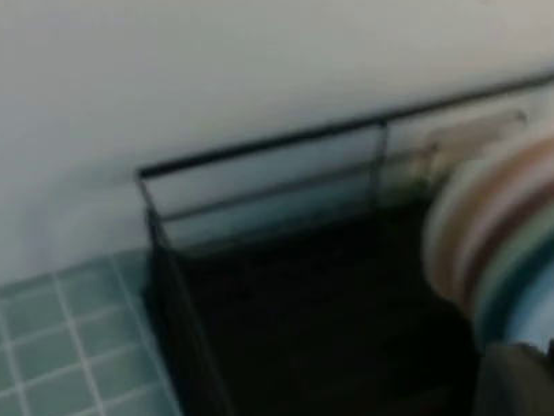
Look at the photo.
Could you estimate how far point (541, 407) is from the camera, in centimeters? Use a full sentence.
From the viewpoint of this photo, point (541, 407) is 9.5cm away.

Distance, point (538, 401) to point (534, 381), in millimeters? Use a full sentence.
Going straight from point (538, 401) to point (534, 381) covers 5mm.

